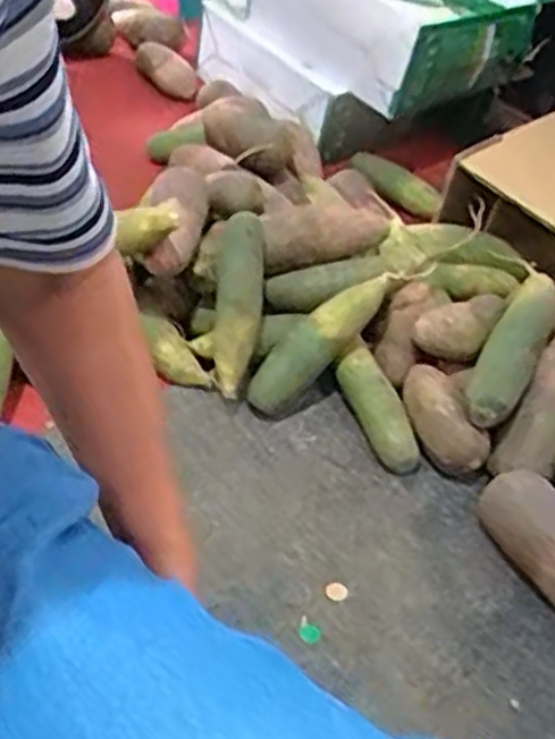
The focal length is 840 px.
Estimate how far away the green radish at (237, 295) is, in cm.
94.6
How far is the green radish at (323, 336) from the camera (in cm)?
94.7
